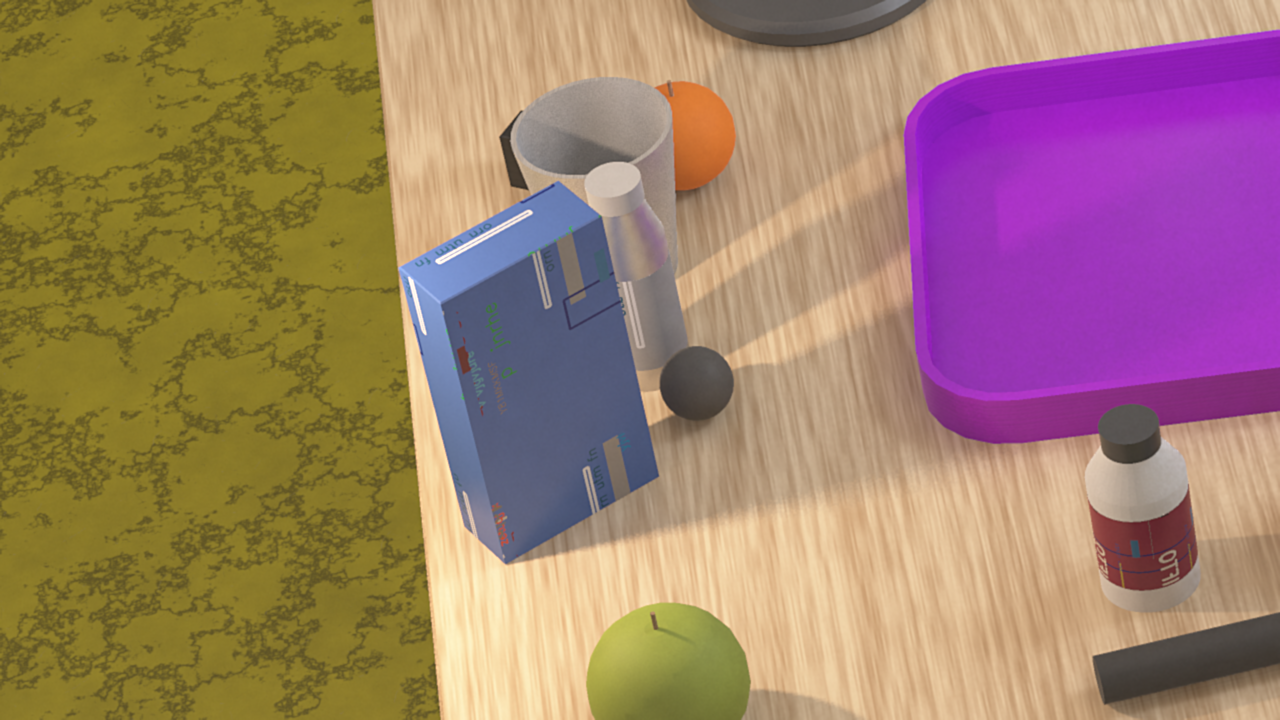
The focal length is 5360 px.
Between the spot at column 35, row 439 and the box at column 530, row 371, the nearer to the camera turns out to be the box at column 530, row 371.
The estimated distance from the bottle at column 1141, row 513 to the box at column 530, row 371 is 0.3 m.
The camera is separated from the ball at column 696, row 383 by 2.8 m.
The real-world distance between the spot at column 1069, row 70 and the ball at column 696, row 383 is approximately 0.3 m.
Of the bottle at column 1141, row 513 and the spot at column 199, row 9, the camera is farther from the spot at column 199, row 9.
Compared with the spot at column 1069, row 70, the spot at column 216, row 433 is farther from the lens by 1.1 m.
